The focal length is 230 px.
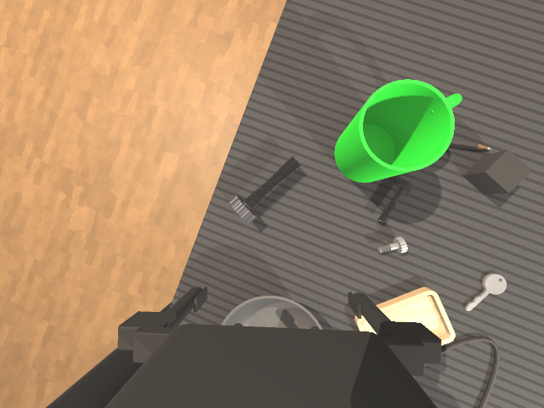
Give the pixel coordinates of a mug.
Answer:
[397,132]

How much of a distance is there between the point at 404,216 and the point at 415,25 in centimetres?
23.8

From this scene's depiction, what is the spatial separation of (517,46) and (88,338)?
1.716 metres

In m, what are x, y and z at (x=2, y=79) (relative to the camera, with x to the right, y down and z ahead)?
(-1.384, -0.640, 1.161)

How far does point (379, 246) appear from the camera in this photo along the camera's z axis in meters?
0.283

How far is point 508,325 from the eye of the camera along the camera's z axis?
0.894 feet

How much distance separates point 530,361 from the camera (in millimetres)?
271

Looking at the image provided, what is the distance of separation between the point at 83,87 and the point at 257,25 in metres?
0.912

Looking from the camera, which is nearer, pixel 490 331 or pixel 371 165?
pixel 371 165

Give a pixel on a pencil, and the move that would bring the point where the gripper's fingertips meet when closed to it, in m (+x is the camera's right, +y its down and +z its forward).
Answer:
(467, 144), offset (0.229, -0.137, 0.103)

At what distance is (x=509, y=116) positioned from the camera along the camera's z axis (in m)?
0.272

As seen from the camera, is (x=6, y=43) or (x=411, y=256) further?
(x=6, y=43)

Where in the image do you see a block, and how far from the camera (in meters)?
(497, 172), 0.242 meters

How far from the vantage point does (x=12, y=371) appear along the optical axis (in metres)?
1.158

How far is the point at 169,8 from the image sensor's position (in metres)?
1.098

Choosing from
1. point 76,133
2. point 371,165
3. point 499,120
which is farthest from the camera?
point 76,133

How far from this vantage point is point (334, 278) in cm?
28.7

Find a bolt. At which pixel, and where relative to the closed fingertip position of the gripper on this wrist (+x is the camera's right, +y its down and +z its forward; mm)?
[259, 194], offset (-18, -78, 102)

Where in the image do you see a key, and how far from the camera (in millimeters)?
(490,287), 271 millimeters

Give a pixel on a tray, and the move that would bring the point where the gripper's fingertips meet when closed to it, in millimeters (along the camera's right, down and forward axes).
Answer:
(416, 310), offset (173, 64, 112)

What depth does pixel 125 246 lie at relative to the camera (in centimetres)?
111.5

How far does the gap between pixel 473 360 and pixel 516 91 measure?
0.331m

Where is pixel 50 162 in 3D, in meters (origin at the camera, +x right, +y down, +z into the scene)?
(-1.121, -0.209, 1.143)
